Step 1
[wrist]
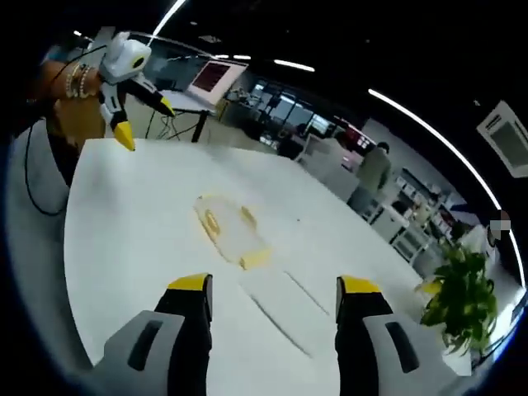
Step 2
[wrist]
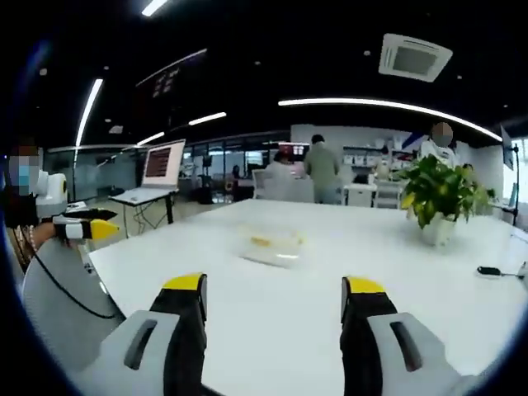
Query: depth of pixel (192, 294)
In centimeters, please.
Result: 8 cm
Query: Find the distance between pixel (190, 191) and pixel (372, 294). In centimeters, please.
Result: 549 cm
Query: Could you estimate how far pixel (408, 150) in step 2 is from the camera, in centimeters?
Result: 434 cm
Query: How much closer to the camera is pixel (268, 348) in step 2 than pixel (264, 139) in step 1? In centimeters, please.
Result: 467 cm
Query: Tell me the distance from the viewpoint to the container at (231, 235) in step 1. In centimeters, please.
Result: 35 cm
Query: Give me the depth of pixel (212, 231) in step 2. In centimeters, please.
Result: 66 cm
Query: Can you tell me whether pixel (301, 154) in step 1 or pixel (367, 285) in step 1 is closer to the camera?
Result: pixel (367, 285) in step 1
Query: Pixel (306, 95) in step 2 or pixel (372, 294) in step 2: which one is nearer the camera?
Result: pixel (372, 294) in step 2
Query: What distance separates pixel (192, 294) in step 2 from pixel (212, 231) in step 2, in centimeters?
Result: 61 cm
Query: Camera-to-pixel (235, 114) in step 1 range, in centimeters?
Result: 476 cm
